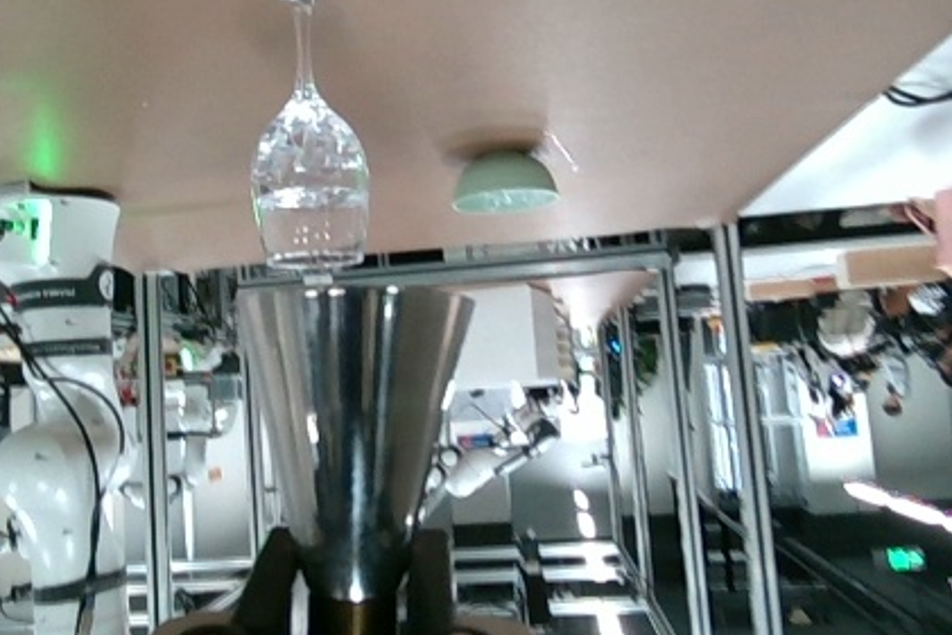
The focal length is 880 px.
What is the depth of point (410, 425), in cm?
13.7
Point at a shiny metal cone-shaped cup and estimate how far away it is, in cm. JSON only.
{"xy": [349, 362], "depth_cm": 13.3}
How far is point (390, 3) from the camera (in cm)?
64.5
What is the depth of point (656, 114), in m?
0.98
